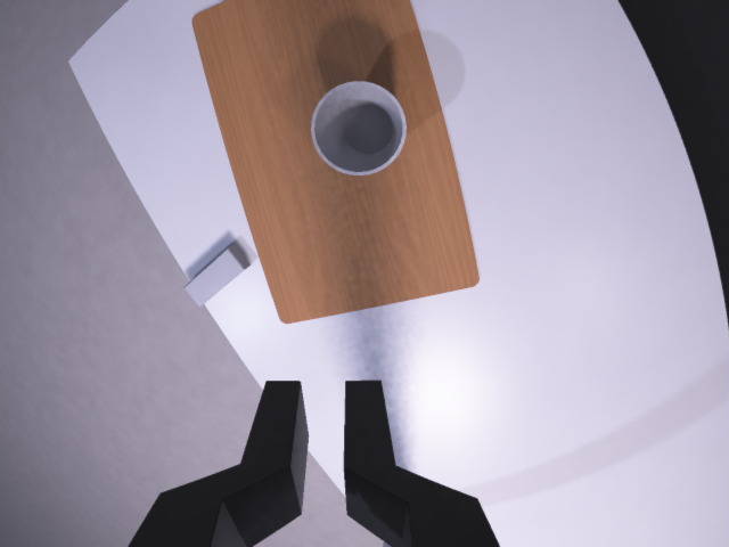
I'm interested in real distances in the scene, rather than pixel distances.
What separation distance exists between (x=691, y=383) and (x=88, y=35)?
64.05 inches

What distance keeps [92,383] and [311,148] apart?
144.6 cm

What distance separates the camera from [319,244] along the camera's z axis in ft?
1.571

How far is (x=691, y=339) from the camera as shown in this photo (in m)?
0.462

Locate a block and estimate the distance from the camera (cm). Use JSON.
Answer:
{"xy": [216, 275], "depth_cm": 48.5}

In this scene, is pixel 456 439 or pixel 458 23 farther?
pixel 456 439

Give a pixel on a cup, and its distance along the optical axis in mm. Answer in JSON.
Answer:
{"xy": [358, 128], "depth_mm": 432}

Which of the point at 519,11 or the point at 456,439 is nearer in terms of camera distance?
the point at 519,11

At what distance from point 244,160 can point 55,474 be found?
7.062 ft

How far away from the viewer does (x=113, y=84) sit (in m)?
0.447

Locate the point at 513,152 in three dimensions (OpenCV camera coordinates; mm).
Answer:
(155, -125, 427)

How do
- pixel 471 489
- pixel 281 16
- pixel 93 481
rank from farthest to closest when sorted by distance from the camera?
1. pixel 93 481
2. pixel 471 489
3. pixel 281 16

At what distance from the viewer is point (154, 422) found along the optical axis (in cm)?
139.7

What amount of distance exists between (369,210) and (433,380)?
0.218 m

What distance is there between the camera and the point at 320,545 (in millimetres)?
1498

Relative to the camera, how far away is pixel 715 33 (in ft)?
1.346

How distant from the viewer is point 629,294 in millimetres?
456

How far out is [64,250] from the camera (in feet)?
4.022

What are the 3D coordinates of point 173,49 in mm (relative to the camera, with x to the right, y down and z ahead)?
(-218, -259, 428)
